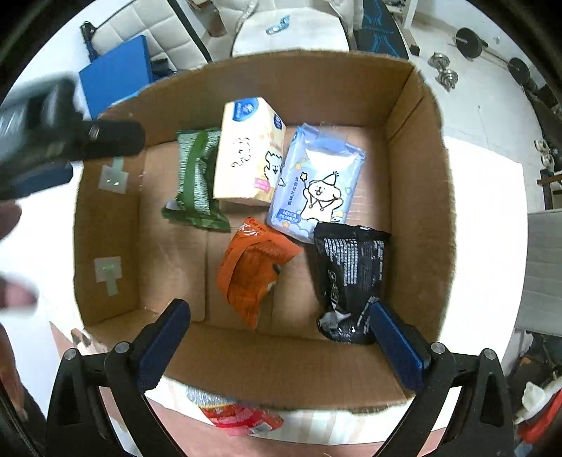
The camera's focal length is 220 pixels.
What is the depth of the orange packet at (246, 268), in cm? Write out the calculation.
Real span ≈ 4.9 cm
Opposite edges: (224, 255), (273, 284)
Span in the image = sqrt((273 - 224)^2 + (284 - 255)^2) = 57 px
Distance = focal length * real span / span in the image = 220 * 4.9 / 57 = 18.9 cm
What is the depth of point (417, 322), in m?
0.13
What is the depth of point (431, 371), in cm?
5.1
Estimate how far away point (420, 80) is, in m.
0.10
